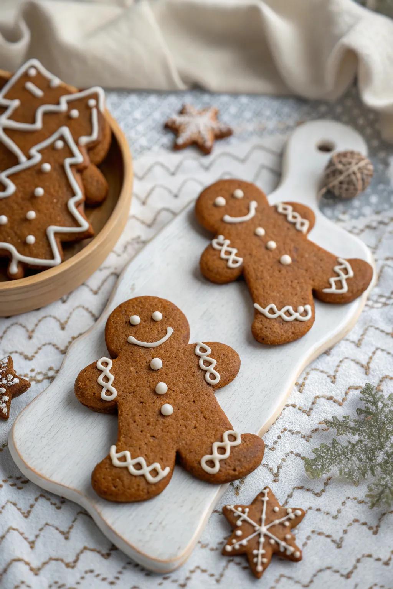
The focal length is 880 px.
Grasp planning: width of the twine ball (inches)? 1.2in
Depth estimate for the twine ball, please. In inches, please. 22.0in
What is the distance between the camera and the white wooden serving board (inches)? 20.2in
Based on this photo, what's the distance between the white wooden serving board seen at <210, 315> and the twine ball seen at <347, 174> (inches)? 5.2in
